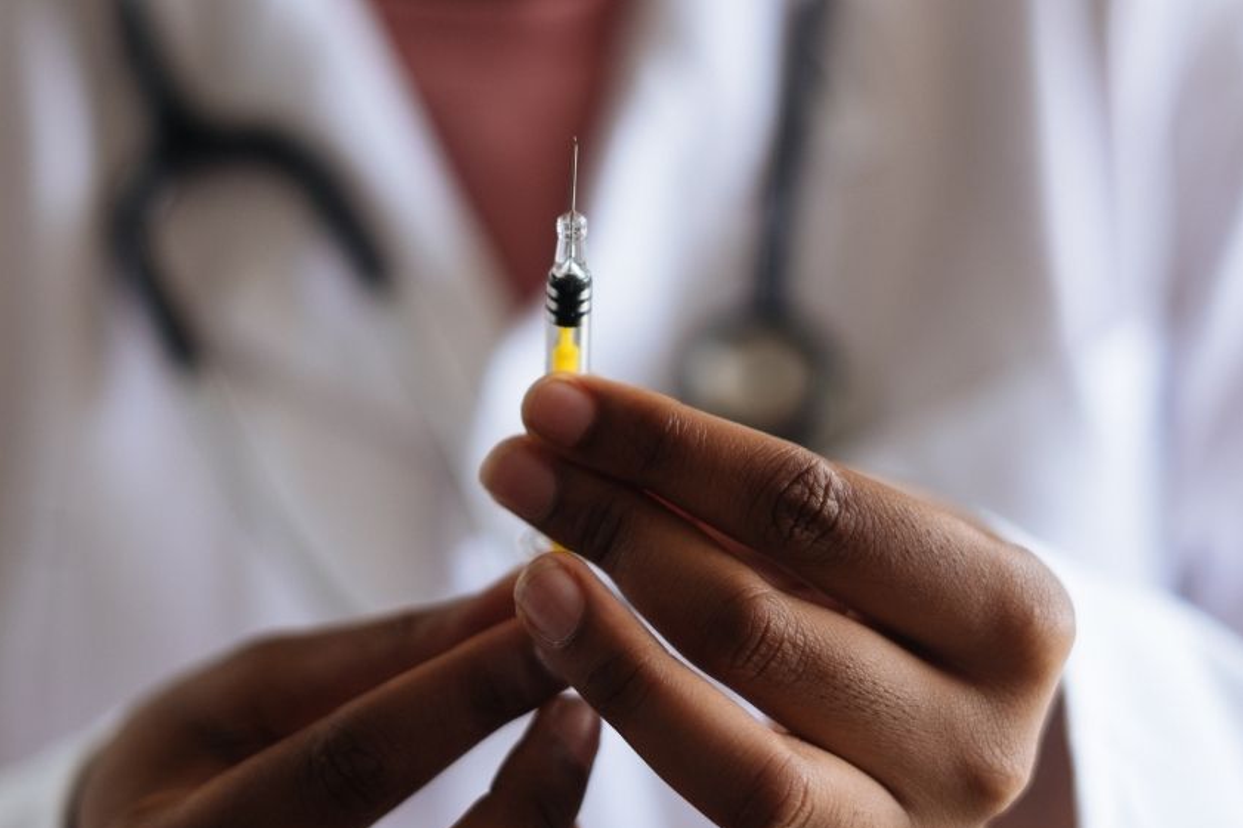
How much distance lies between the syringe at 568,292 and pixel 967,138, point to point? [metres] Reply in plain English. Approximately 0.267 m.
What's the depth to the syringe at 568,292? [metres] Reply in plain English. Roughly 0.299 m.
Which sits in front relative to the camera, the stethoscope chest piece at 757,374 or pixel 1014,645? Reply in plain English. pixel 1014,645
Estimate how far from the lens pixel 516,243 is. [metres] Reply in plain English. It's roughly 0.556 m from the lens.
